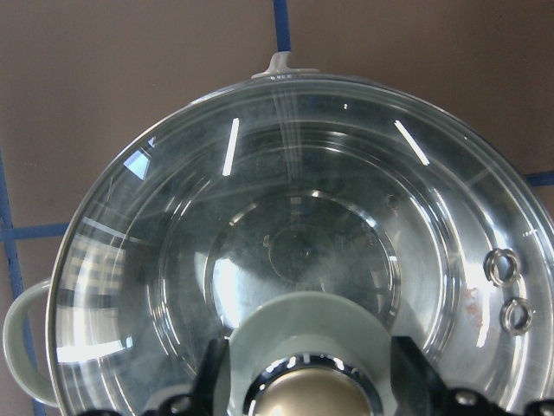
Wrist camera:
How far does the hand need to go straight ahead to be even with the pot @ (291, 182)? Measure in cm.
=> 11.0 cm
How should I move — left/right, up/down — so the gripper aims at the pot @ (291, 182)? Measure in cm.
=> 0.4 cm left, then 6.6 cm up
